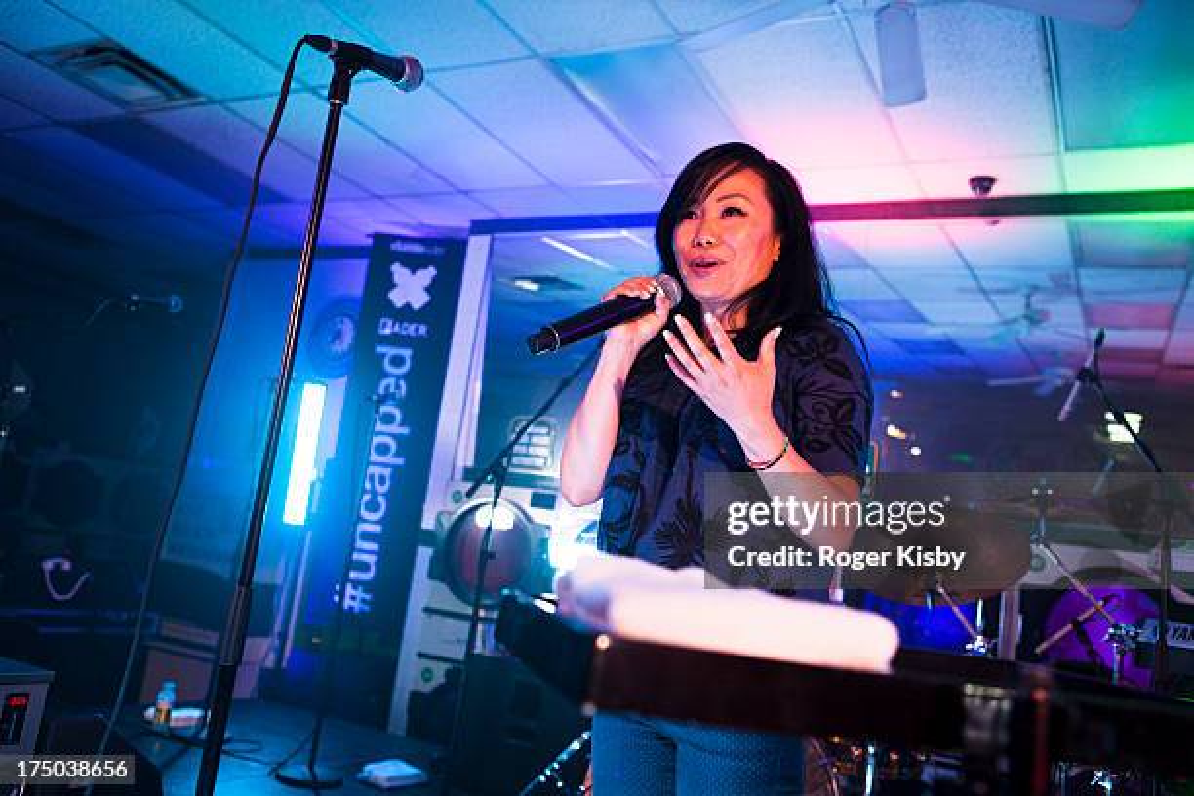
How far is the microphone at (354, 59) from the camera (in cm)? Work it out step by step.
Edge pixels: (300, 42), (424, 78)
True span parallel to the image plane ≈ 29.9 cm
Span in pixels = √((424 − 300)² + (78 − 42)²) = 129 px
Focal length ≈ 860 px
Depth = focal length × true span / span in pixels = 860 × 29.9 / 129 = 199.3 cm
